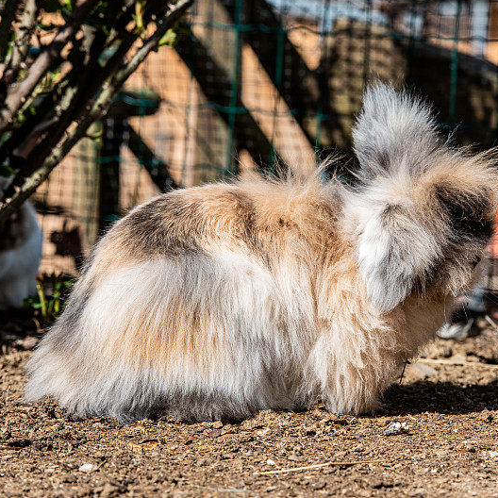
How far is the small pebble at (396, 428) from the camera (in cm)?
252.7
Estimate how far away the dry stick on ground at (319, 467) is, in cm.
216.2
